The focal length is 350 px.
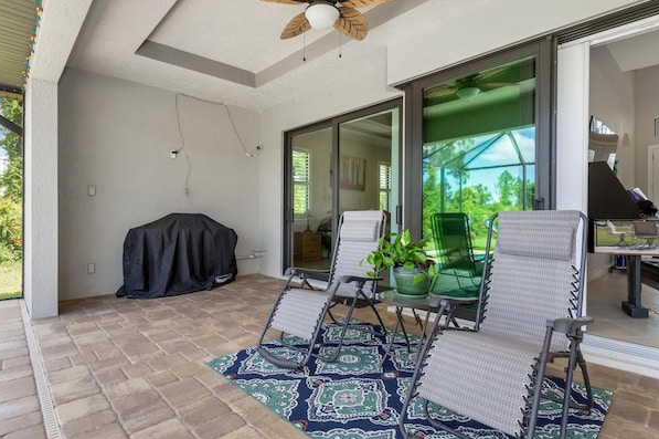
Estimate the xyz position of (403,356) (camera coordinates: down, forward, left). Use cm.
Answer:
(105, 273, -57)

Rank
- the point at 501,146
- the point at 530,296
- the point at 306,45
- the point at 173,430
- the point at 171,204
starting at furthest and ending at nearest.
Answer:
1. the point at 171,204
2. the point at 306,45
3. the point at 501,146
4. the point at 530,296
5. the point at 173,430

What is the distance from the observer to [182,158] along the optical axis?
17.7 feet

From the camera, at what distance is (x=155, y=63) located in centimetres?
430

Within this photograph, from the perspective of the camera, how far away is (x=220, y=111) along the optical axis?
229 inches

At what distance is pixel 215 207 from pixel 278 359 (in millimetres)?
3815

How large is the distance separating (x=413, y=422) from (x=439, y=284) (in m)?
1.91

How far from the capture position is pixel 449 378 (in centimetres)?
163

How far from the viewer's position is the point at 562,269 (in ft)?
6.72

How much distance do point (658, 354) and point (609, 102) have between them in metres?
4.57

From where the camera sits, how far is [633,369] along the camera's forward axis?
8.42 ft

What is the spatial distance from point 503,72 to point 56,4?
3655mm

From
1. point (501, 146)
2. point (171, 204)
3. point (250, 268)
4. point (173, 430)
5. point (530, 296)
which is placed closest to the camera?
point (173, 430)

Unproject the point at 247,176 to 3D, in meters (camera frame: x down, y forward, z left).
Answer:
(-0.76, 6.23, 1.45)

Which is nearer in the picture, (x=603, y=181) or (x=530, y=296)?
(x=530, y=296)

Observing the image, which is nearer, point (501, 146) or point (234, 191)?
point (501, 146)

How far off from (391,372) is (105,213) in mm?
4251

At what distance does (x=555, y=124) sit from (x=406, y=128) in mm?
1457

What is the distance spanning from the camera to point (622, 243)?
3277 mm

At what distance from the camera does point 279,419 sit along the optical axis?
1.88 metres

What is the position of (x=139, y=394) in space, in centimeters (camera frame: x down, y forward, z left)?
(104, 211, 114)

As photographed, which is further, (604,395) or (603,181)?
(603,181)

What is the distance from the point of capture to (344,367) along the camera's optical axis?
2533 mm
